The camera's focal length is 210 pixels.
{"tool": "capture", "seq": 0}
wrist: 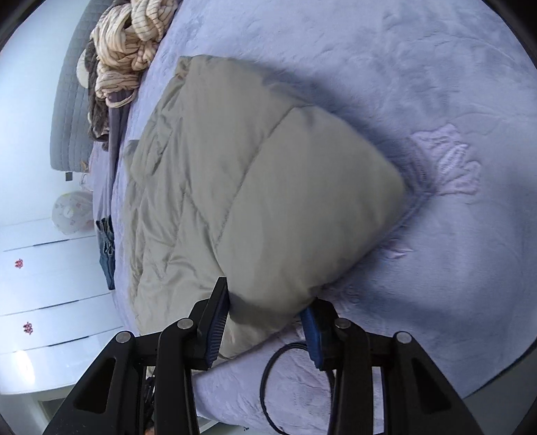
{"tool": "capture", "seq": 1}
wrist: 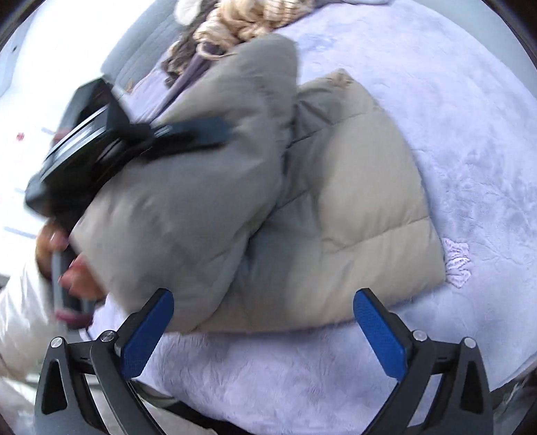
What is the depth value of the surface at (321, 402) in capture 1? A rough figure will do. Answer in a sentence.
The camera is separated from the surface at (321, 402) in capture 1 by 14 centimetres.
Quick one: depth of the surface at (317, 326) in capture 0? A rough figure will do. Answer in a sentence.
The photo places the surface at (317, 326) in capture 0 at a depth of 8 centimetres.
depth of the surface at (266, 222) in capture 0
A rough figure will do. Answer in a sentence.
Along the camera's viewing axis, the surface at (266, 222) in capture 0 is 10 centimetres out.
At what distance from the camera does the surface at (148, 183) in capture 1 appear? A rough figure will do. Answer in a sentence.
The photo places the surface at (148, 183) in capture 1 at a depth of 11 centimetres.
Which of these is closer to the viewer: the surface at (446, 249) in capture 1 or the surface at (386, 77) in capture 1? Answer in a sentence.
Checking the surface at (446, 249) in capture 1 against the surface at (386, 77) in capture 1, the one with less depth is the surface at (446, 249) in capture 1.
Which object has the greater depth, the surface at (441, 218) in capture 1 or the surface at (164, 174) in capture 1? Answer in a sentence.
Between the surface at (441, 218) in capture 1 and the surface at (164, 174) in capture 1, the more distant from the lens is the surface at (441, 218) in capture 1.
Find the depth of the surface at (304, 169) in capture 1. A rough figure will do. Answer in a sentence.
Measured from the camera, the surface at (304, 169) in capture 1 is 21 centimetres away.
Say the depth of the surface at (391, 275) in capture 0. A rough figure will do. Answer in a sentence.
The camera sees the surface at (391, 275) in capture 0 at a depth of 10 centimetres.
